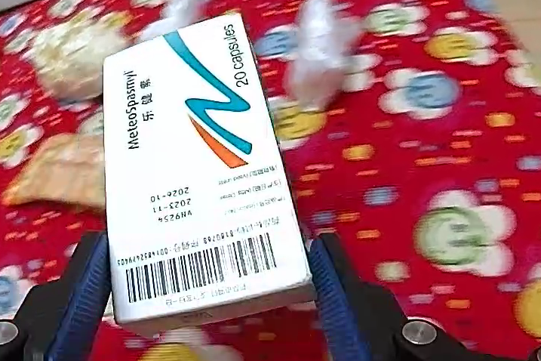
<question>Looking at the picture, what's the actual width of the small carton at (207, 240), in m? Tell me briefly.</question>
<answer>Side to side, the width of the small carton at (207, 240) is about 0.046 m.</answer>
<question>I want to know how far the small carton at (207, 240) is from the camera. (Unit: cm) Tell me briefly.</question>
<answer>From where the picture was taken, the small carton at (207, 240) is about 10.6 cm away.</answer>
